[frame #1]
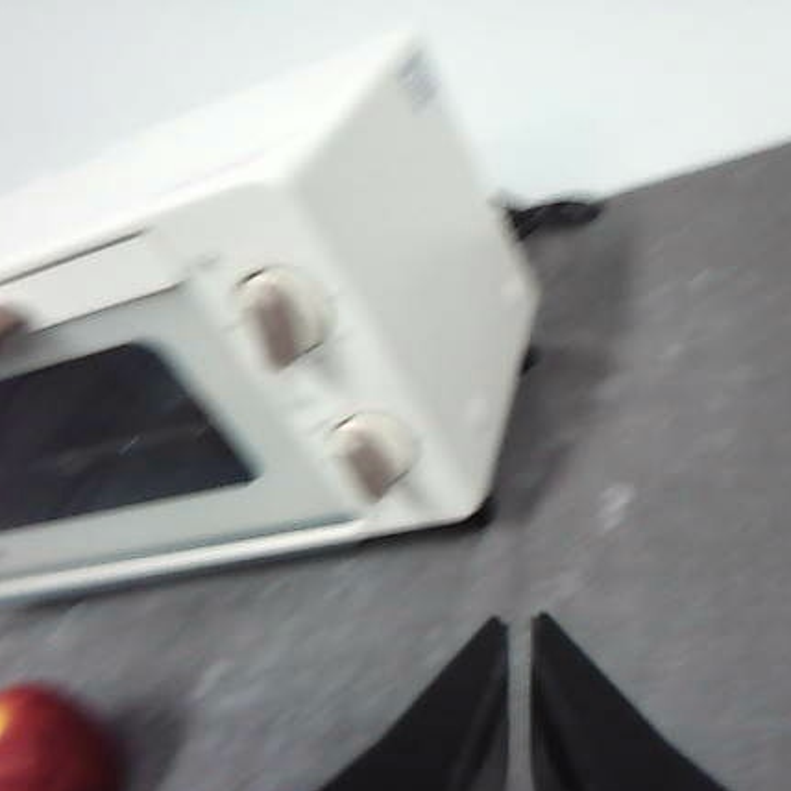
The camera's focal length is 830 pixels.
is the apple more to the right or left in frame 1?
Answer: Left
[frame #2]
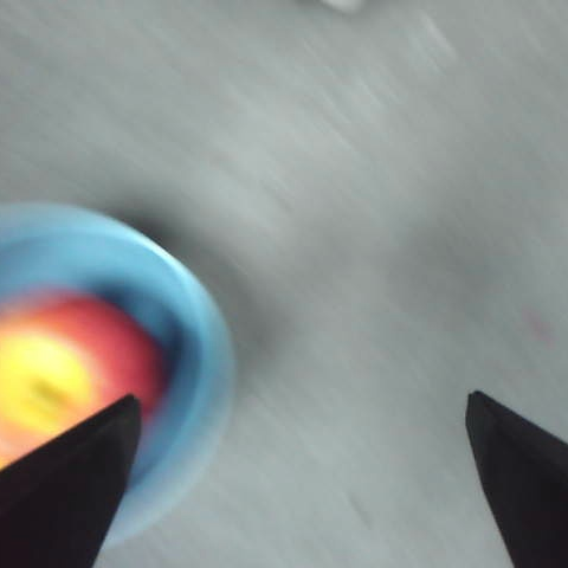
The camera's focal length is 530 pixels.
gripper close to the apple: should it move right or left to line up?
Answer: Left
